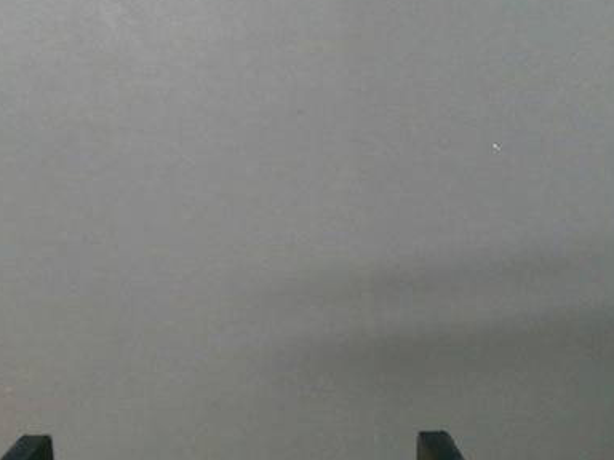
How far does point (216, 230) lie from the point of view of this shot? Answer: 23.5 inches.
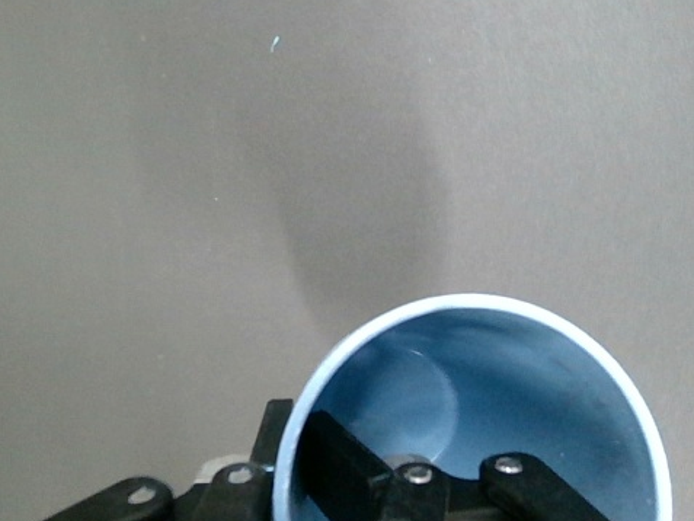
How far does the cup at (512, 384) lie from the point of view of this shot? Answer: 6.8 inches.
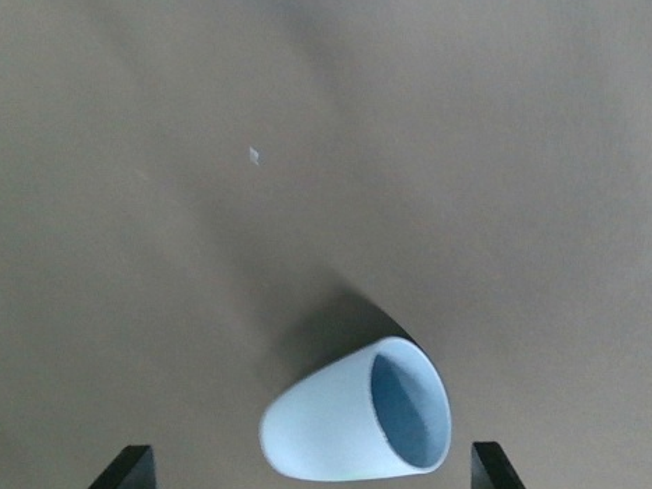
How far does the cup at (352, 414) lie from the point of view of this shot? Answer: 11.2 inches.
